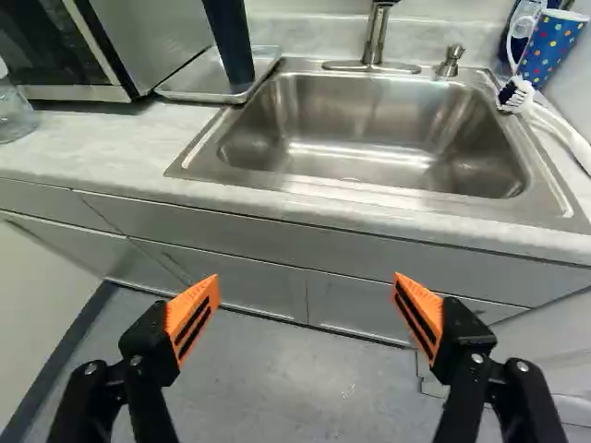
The depth of the shallow tray at pixel 199,81 is 568 mm.
The distance from the spot at pixel 524,312 to the shallow tray at pixel 199,81 is 921 mm.
The photo places the spot at pixel 440,270 at a depth of 375 mm.
The distance between the lens and the spot at pixel 421,408 is 848 mm.
When the spot at pixel 531,290 and the spot at pixel 524,312 are compared by distance to the camera, the closer is the spot at pixel 531,290.
The distance from the camera to the spot at pixel 214,153 is 397 mm.
Measured from the camera, the spot at pixel 60,396 is 870 mm away.
